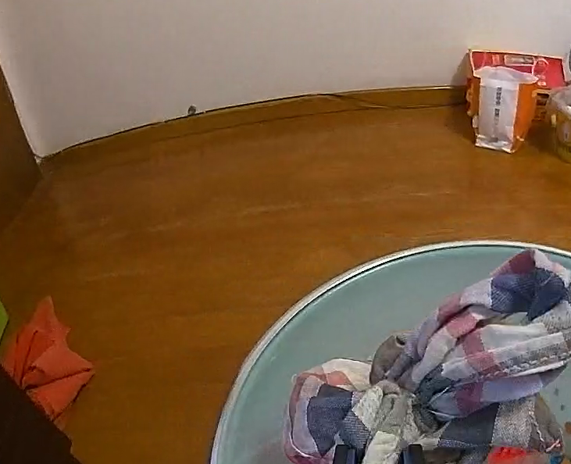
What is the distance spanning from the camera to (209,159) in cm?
175.2

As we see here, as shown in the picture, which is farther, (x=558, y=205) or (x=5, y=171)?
(x=5, y=171)

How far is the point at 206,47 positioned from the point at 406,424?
6.204ft

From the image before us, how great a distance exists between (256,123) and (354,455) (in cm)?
190.2

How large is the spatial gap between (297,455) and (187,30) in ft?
6.175

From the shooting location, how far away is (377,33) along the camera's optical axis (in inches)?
67.64

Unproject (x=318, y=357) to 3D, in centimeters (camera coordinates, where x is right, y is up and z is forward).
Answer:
(1.5, -6.0, 22.5)

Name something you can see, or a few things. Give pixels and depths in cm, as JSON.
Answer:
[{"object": "knotted plaid cloth", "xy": [455, 360], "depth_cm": 10.4}]

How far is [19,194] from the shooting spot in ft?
6.074

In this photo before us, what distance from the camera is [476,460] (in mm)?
103

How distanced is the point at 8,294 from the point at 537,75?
1.882m

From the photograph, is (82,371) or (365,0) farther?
(365,0)

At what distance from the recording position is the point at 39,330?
1.097 m

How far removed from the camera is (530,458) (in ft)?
0.327

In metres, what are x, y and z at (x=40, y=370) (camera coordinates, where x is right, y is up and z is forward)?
(-0.565, -0.273, 0.957)

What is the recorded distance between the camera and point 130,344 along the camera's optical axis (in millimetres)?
1079

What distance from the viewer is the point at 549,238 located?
3.698 ft

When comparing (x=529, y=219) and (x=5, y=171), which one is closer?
(x=529, y=219)
